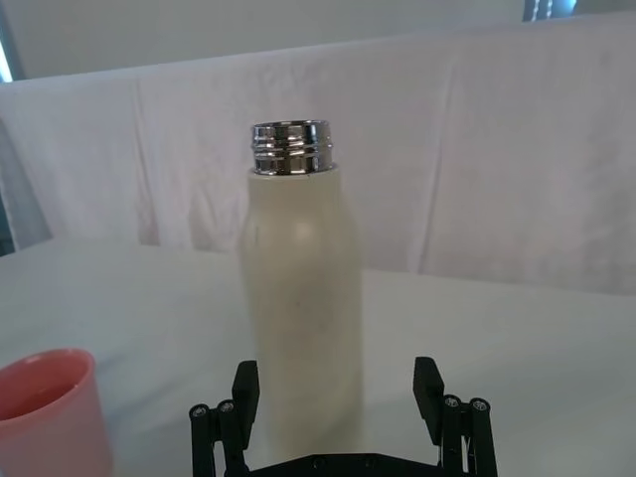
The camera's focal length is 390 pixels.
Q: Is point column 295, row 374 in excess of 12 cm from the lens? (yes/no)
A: yes
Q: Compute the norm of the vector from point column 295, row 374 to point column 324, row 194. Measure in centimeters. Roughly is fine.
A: 9 cm
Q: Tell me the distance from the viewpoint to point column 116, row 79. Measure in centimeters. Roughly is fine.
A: 69 cm
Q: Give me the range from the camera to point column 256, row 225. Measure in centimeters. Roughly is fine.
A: 19 cm
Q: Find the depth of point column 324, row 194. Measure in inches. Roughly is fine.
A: 7 in
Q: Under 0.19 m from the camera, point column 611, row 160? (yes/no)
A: no
